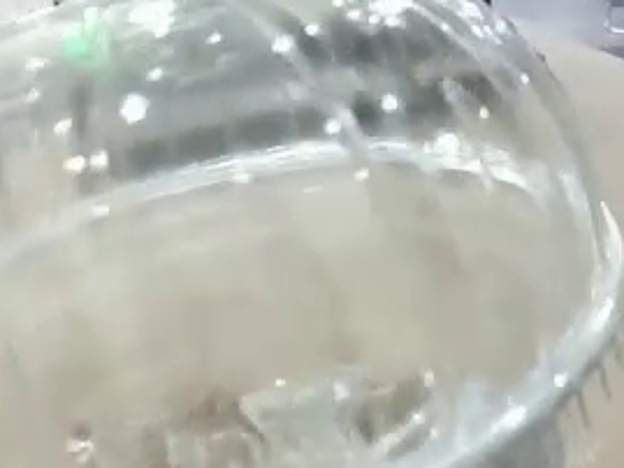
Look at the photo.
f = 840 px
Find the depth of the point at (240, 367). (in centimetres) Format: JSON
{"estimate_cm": 8.1}
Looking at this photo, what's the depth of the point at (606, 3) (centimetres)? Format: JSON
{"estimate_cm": 533.8}
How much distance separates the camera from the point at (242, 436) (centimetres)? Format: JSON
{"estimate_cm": 7.8}
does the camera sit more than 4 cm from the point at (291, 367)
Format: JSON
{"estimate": true}
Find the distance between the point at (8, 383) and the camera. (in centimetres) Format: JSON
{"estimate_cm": 8.3}
